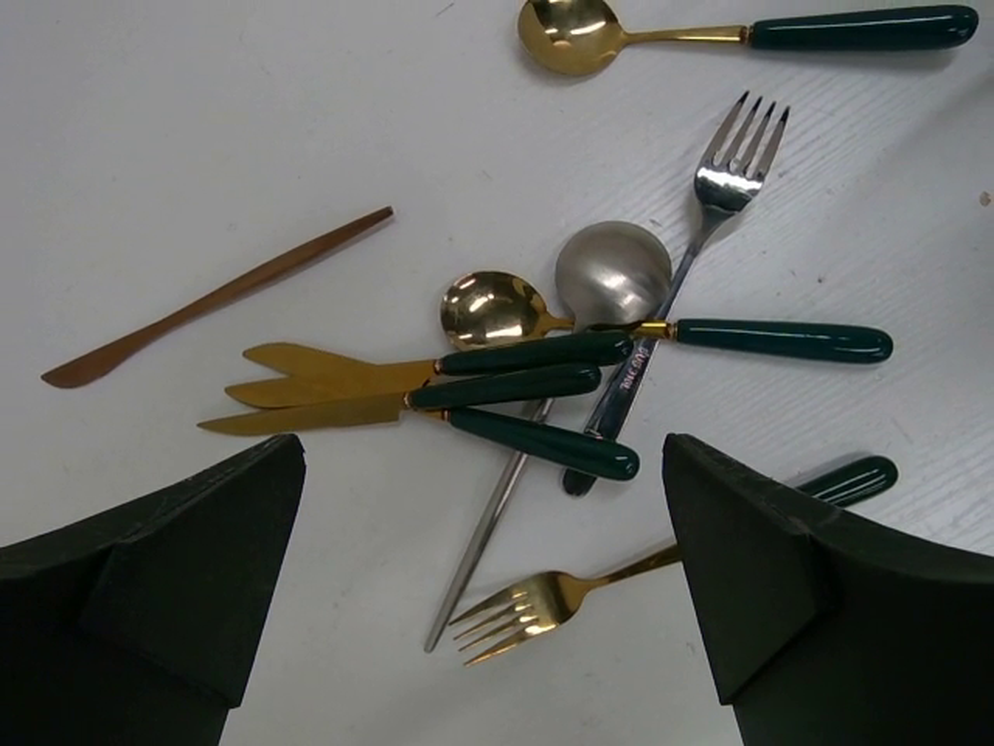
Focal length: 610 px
> What's the depth of the gold spoon @ (575, 38) in this frame?
The z-distance from the camera to the gold spoon @ (575, 38) is 264 millimetres.
> Is the gold spoon @ (575, 38) left or right of the robot hand?
In this image, the gold spoon @ (575, 38) sits on the gripper's right.
> Must the jaws be moved left so they line up with the small gold fork @ (539, 602)? True or false?
false
> How far are the pincers' tips from the silver fork @ (730, 182)?
The gap from the gripper tips to the silver fork @ (730, 182) is around 170 millimetres.
